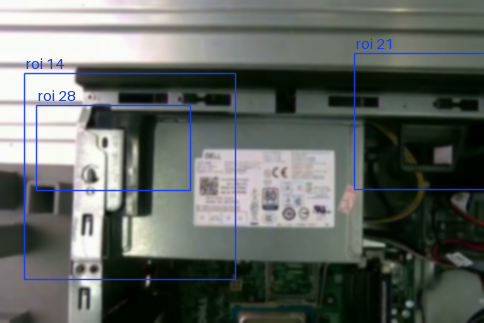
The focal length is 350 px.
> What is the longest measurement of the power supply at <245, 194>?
Approximately 12 cm.
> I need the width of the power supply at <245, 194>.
I'd estimate 8 cm.
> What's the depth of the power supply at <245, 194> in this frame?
Looks like 19 cm.
